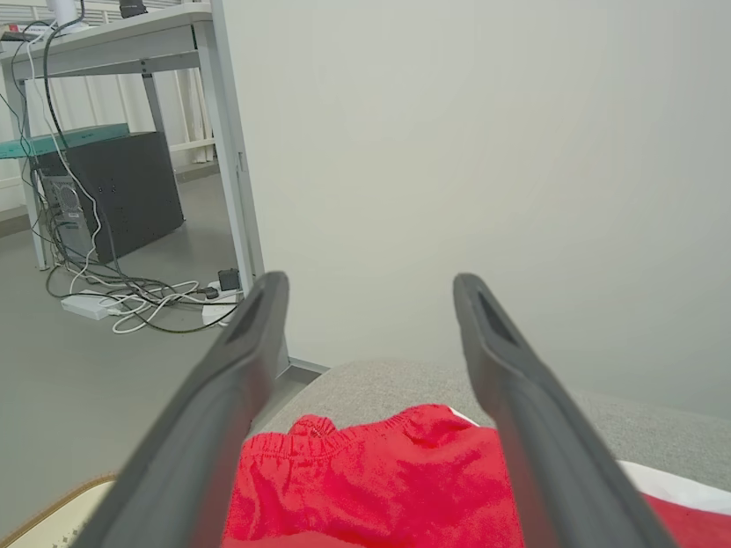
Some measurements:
Comparing how far pixel 397,59 and pixel 56,18 are from the camera, the farther is pixel 56,18.
In terms of distance to the camera, between the garment at 383,488 and the pale perforated basket at 30,541 the larger belongs to the pale perforated basket.
The distance between the lens and pixel 57,529 is 604 mm.
The extra depth of pixel 296,248 over pixel 410,119 is 207 mm.
The scene depth at pixel 426,280 is 702 mm.
Pixel 347,303 is at a depth of 805 mm.
The garment at 383,488 and the pale perforated basket at 30,541 sit about 613 mm from each other.
